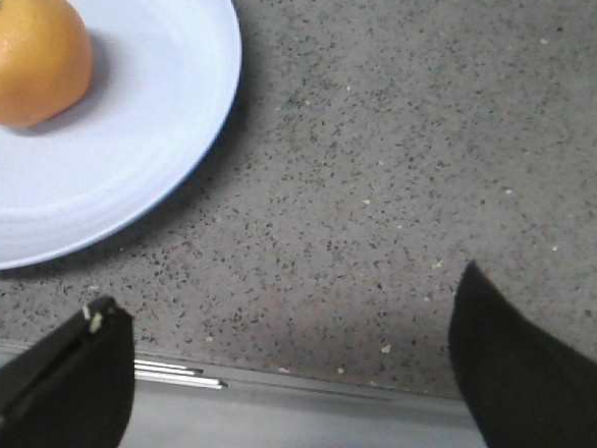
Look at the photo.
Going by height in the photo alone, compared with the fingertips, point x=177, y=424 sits lower.
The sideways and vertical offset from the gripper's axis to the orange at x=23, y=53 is 12 centimeters left and 5 centimeters up.
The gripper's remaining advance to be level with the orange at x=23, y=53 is 14 centimeters.
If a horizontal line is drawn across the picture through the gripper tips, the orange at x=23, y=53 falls above it.
